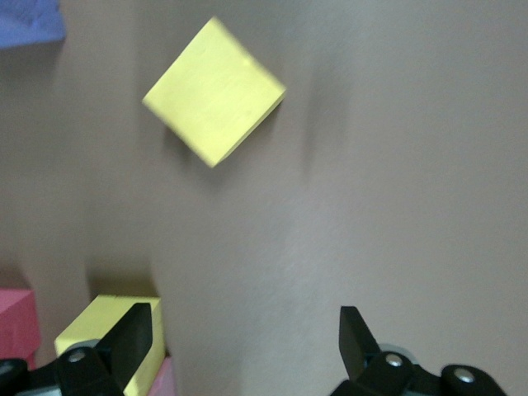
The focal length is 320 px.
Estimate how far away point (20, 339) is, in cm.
28.6
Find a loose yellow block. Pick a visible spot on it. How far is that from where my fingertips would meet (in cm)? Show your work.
Where the fingertips would meet: pixel (246, 322), depth: about 16.4 cm
Loose yellow block: pixel (214, 103), depth: about 19.2 cm
Ahead = object depth - fingertip depth = 19.2 - 16.4 = 2.8 cm
Right of the fingertips: about -2.1 cm
Down from the fingertips: about -12.1 cm
Total distance = sqrt(ahead^2 + right^2 + down^2) = sqrt(2.8^2 + (-2.1)^2 + (-12.1)^2) = 12.6 cm
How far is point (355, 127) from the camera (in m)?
0.248
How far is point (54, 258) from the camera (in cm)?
28.9
